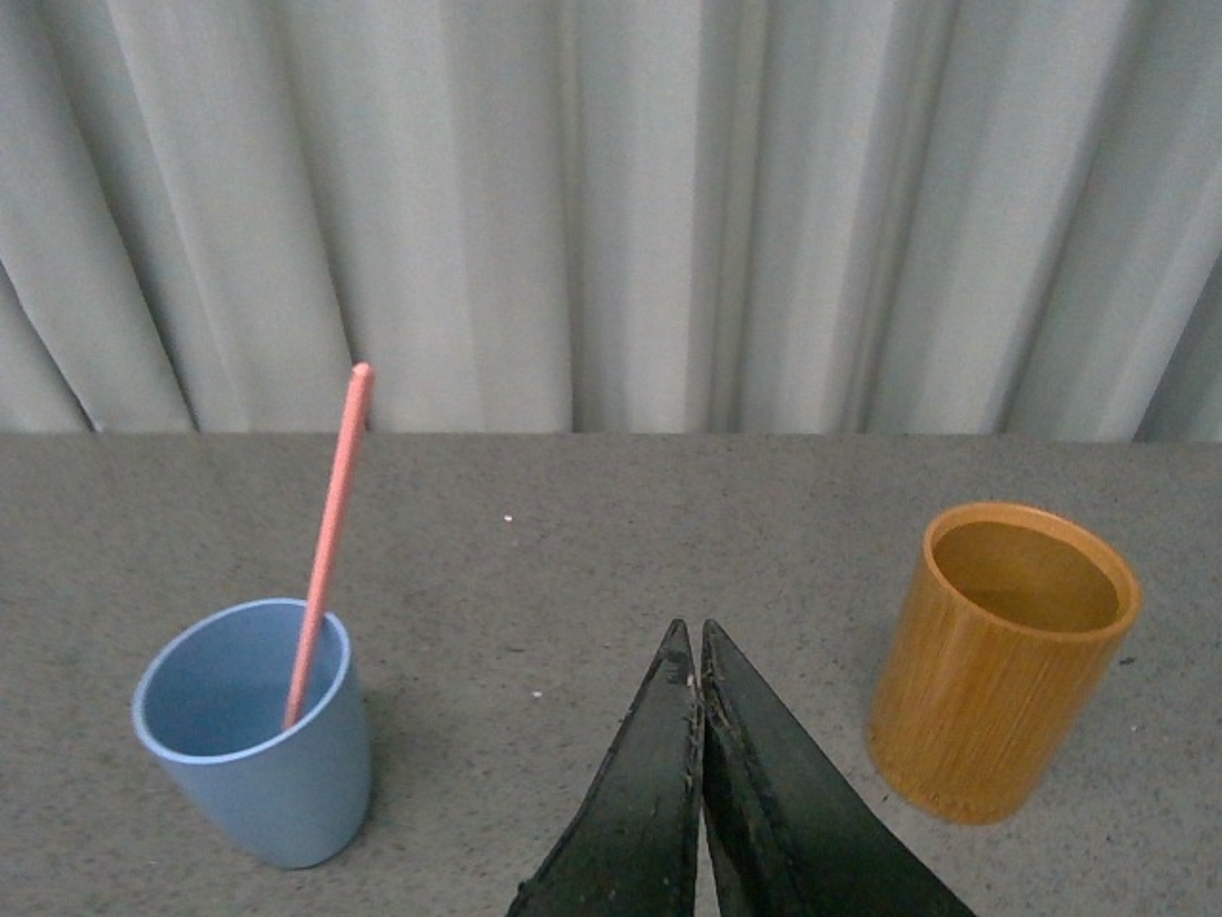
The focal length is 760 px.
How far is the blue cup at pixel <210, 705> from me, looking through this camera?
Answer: ~32 centimeters
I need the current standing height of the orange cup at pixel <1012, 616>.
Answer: ~13 centimeters
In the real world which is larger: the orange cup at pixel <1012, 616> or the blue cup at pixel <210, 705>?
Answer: the orange cup
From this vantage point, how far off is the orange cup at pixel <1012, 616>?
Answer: ~36 centimeters
